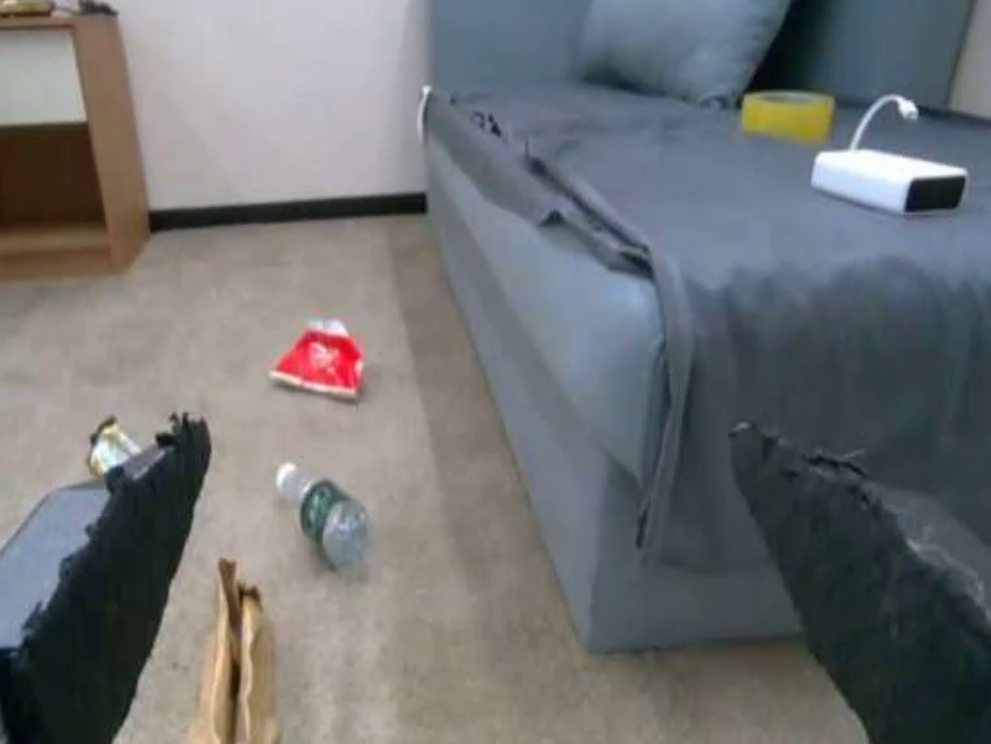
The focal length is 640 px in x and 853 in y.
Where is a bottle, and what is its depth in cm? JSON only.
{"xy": [332, 517], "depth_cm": 71.4}
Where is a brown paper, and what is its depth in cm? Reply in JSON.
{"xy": [232, 740], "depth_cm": 53.6}
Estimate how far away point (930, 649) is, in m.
0.078
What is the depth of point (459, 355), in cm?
117.6
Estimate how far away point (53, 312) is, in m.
1.358
